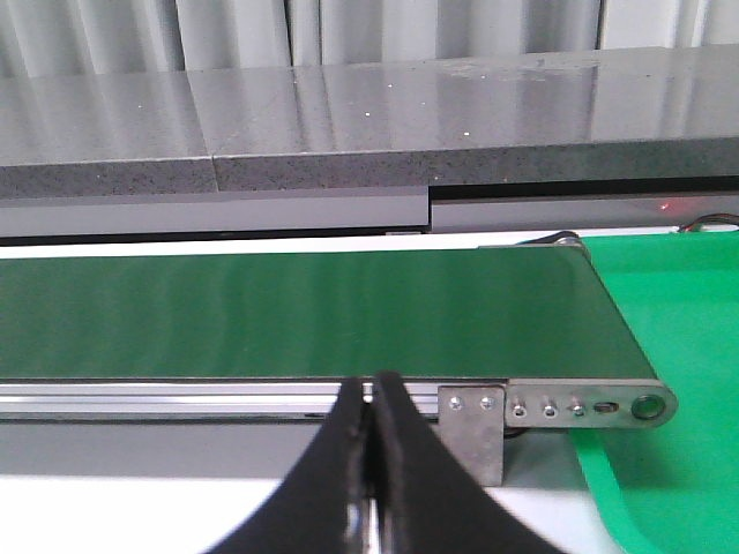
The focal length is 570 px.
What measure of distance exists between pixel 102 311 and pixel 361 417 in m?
0.326

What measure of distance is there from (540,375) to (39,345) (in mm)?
286

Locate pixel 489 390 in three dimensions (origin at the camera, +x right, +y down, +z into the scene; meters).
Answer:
(0.062, 0.064, 0.286)

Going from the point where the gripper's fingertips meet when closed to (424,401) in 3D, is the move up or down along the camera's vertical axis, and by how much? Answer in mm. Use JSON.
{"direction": "down", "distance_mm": 39}

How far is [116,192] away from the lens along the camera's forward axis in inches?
23.59

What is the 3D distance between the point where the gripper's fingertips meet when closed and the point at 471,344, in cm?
20.7

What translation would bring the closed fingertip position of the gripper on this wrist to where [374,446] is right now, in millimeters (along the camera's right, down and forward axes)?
(-2, -3, -27)

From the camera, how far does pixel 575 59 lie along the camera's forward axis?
1003mm

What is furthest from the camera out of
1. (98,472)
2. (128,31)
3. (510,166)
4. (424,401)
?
(128,31)

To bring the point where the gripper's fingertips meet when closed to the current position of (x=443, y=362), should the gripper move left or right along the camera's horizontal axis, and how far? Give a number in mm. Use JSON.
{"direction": "right", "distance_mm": 38}

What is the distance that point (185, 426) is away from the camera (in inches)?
14.62

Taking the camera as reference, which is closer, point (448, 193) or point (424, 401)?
point (424, 401)

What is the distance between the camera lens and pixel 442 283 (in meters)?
0.379

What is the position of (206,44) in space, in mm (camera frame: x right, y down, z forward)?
(-309, -423, 1106)

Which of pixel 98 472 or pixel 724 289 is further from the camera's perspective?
pixel 724 289

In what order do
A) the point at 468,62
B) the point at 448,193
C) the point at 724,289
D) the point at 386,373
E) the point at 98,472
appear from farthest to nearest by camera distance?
the point at 468,62, the point at 448,193, the point at 724,289, the point at 98,472, the point at 386,373

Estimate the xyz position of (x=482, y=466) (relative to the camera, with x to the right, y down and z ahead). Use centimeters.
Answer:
(6.3, 11.0, 30.9)

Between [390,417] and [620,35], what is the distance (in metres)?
1.194

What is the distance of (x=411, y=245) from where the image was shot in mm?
590

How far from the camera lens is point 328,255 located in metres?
0.425

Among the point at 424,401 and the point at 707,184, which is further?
the point at 707,184

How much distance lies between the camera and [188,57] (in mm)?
1114

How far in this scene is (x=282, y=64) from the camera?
1.102 metres

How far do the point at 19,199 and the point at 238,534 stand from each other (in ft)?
2.151

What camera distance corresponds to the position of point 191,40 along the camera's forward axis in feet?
3.617

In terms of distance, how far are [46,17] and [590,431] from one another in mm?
1244

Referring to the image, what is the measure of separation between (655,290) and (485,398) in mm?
267
